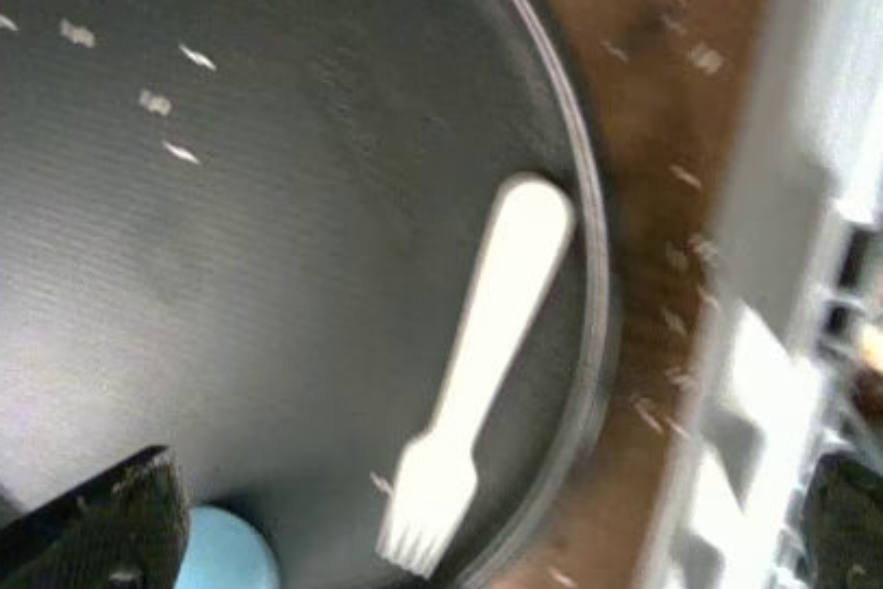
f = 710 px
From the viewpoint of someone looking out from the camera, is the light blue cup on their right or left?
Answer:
Left.
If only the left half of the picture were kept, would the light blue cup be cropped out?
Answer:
No.
